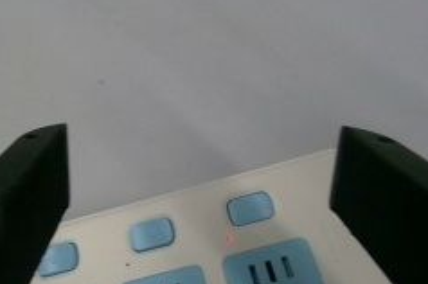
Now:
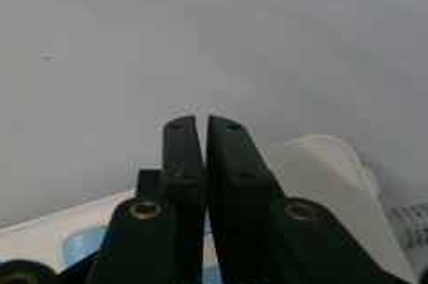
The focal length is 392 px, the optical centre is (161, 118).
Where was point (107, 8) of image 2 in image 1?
[153, 42]
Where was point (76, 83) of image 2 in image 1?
[127, 104]
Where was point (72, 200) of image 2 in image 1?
[126, 201]
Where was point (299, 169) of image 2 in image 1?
[320, 176]
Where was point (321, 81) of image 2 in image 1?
[333, 110]
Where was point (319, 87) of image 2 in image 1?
[332, 114]
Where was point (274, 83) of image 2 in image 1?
[295, 110]
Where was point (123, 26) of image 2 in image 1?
[167, 58]
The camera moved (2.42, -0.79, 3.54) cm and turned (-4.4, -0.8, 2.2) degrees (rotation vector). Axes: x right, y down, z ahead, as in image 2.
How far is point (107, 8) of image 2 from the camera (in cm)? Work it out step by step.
Same point in image 1: (153, 42)
Lens distortion: small
Without the rotation = (153, 42) rotated by (4.4, 0.8, -2.2) degrees = (155, 11)
Disparity in x = 155 - 107 = 48 px
Pixels from centre = 155 - 161 = -6 px
Depth = (focal length × move right - pixels from centre × move ahead) / disparity = (392 × 2.42 - (-6) × 3.54) / 48 = (948.64 - (-21.24)) / 48 = 969.88 / 48 = 20.2 cm
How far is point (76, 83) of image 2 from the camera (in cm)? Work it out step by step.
Same point in image 1: (127, 104)
Lens distortion: small
Without the rotation = (127, 104) rotated by (4.4, 0.8, -2.2) degrees = (131, 75)
Disparity in x = 131 - 76 = 55 px
Pixels from centre = 131 - 161 = -30 px
Depth = (focal length × move right - pixels from centre × move ahead) / disparity = (392 × 2.42 - (-30) × 3.54) / 55 = (948.64 - (-106.2)) / 55 = 1054.84 / 55 = 19.2 cm
